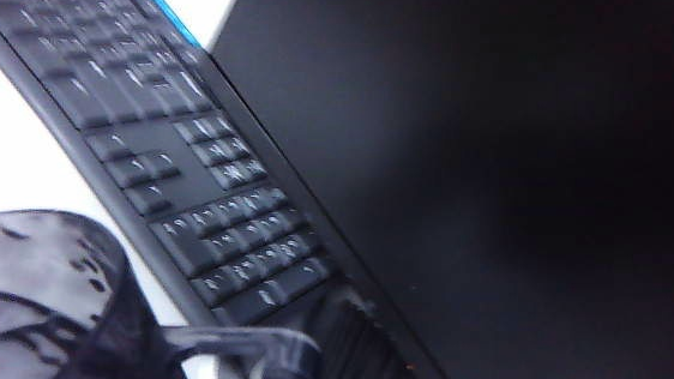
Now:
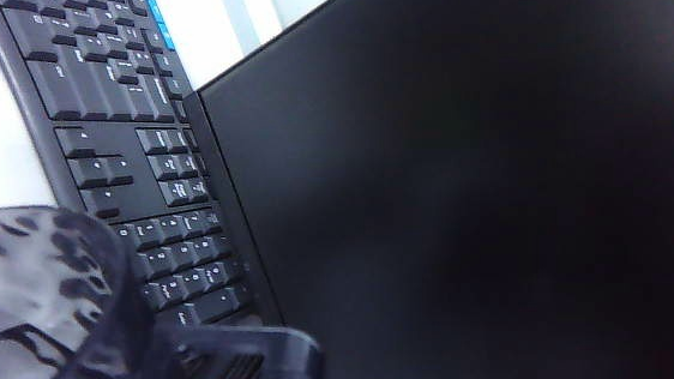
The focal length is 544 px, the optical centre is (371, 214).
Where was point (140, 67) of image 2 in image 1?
[163, 65]
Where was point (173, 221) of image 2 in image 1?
[232, 203]
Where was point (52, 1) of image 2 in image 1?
[56, 23]
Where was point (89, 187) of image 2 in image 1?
[132, 185]
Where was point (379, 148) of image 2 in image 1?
[399, 13]
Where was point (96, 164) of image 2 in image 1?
[135, 163]
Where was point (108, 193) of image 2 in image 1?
[154, 188]
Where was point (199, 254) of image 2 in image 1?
[270, 230]
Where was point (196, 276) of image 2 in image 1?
[270, 252]
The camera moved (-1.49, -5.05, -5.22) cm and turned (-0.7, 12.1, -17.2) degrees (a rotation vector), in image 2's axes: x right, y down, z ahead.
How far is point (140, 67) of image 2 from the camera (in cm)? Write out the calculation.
Same point in image 1: (163, 65)
Lens distortion: small
With the camera's turn undone = (163, 65) rotated by (0.7, -12.1, 17.2) degrees = (82, -37)
Shift in y = -37 − 67 = -104 px
Pixels from centre = -37 − 214 = -251 px
Depth = (focal length × move down − pixels from centre × move ahead) ÷ shift = (544 × (-5.05) − (-251) × (-5.22)) ÷ (-104) = (-2747.2 − 1310.22) ÷ (-104) = -4057.42 ÷ (-104) = 39.0 cm
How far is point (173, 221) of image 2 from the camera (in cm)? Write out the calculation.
Same point in image 1: (232, 203)
Lens distortion: small
With the camera's turn undone = (232, 203) rotated by (0.7, -12.1, 17.2) degrees = (114, 133)
Shift in y = 133 − 221 = -88 px
Pixels from centre = 133 − 214 = -81 px
Depth = (focal length × move down − pixels from centre × move ahead) ÷ shift = (544 × (-5.05) − (-81) × (-5.22)) ÷ (-88) = (-2747.2 − 422.82) ÷ (-88) = -3170.02 ÷ (-88) = 36.0 cm
